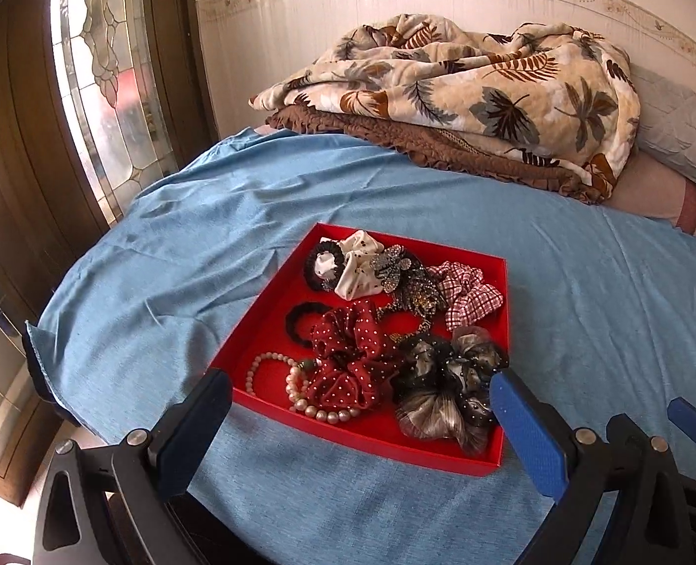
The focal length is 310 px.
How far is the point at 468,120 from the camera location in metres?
0.492

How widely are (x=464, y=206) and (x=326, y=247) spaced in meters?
0.273

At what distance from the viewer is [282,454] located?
0.686 feet

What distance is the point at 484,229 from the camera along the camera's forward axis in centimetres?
41.9

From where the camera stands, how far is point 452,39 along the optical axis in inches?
22.88

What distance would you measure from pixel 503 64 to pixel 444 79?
13.8 cm

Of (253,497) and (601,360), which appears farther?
(601,360)

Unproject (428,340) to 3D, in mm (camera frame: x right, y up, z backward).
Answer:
(63, -46, -232)

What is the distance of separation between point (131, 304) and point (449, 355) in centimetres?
37.8

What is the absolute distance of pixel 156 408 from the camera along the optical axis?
235 millimetres

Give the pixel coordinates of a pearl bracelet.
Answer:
[321, 415]

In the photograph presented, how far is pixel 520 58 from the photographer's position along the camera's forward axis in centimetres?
48.9

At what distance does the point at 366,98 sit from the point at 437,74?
167mm

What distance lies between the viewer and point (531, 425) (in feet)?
0.239

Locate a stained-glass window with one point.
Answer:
[106,73]

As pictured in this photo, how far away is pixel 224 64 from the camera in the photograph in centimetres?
92.4

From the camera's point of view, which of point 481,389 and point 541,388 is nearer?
point 481,389

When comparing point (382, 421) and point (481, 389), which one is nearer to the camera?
point (481, 389)

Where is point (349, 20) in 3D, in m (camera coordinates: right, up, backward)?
(-0.009, 0.825, -0.695)

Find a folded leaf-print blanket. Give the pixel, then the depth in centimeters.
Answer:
(463,93), 47.8 centimeters

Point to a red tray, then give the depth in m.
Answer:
(260, 316), 0.297 m
